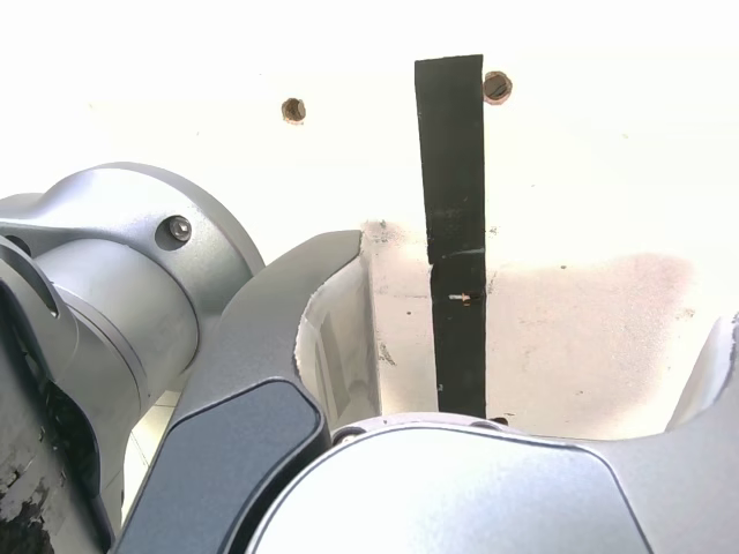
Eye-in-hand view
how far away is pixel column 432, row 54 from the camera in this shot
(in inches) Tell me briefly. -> Its depth is about 5.2 inches.
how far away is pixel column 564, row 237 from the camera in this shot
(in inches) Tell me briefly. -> Its depth is about 5.9 inches.
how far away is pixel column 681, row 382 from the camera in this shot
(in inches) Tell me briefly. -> Its depth is about 6.5 inches.
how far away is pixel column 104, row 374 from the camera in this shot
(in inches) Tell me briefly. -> Its depth is about 5.0 inches.
